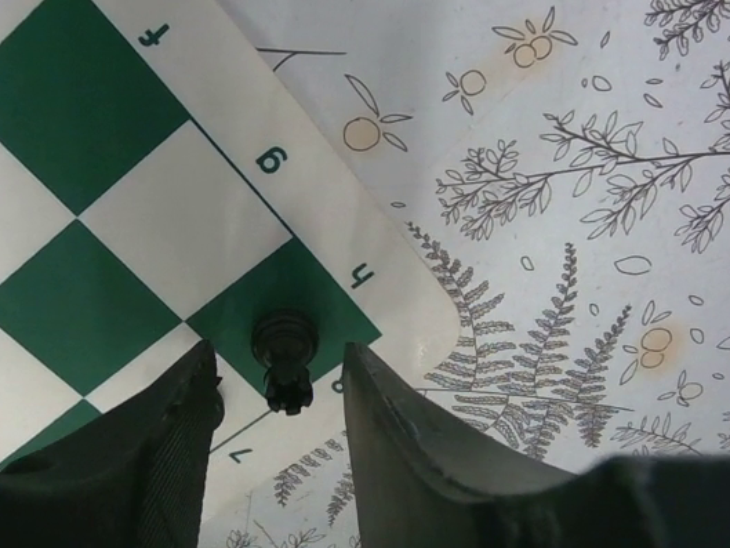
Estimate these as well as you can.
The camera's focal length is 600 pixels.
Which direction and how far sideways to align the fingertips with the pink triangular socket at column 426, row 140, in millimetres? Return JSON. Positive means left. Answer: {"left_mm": null}
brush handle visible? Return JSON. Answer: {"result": false}
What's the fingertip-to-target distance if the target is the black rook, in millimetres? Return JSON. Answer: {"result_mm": 4}
